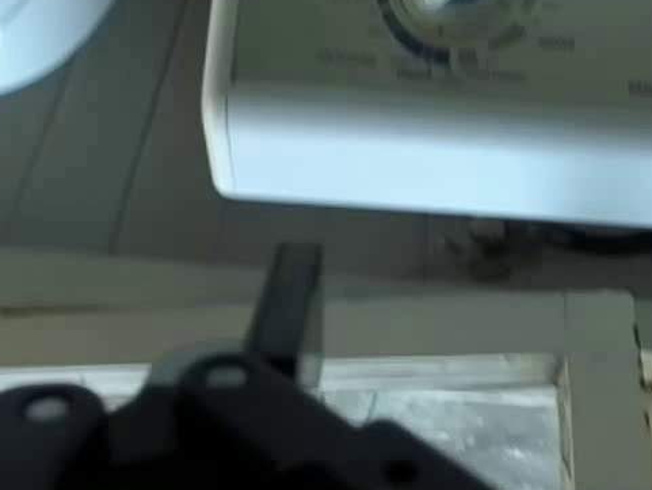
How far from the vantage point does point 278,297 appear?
0.139 meters

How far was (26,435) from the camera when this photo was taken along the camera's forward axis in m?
0.107

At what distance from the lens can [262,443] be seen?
0.104 meters

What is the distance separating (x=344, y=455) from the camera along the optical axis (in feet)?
0.315

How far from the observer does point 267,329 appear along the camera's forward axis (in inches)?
5.15

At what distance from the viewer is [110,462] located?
0.113 m
